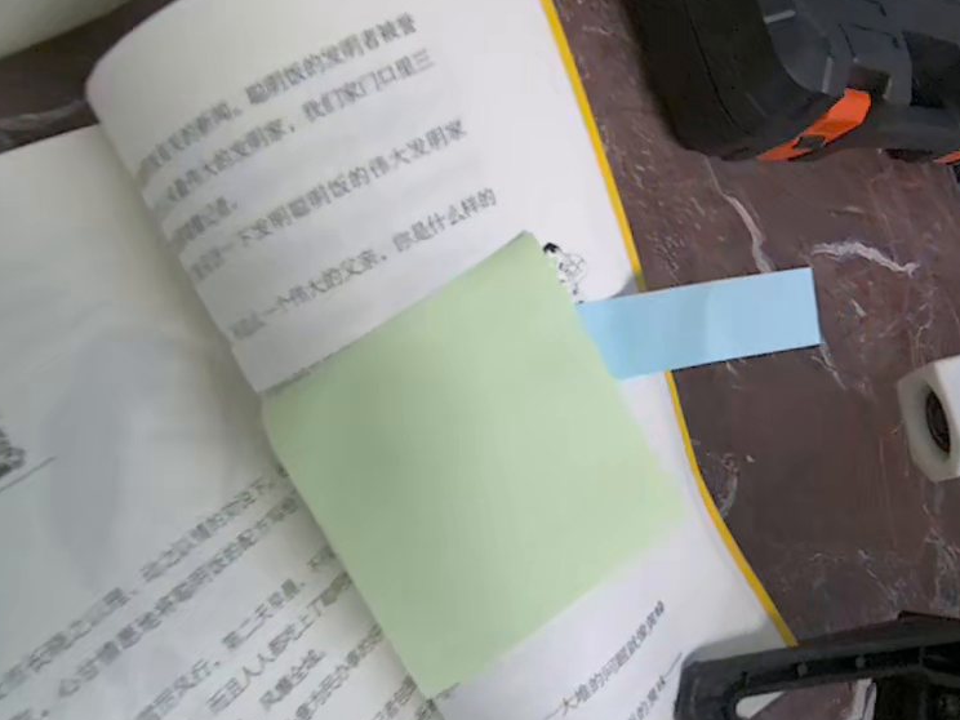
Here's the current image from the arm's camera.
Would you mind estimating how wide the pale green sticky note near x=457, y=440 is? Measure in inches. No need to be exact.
around 3 in
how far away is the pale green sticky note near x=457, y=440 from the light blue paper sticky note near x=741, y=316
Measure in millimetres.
around 73 mm
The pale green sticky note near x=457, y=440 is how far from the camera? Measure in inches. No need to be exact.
around 8 in
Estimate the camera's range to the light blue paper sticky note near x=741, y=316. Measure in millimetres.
around 212 mm
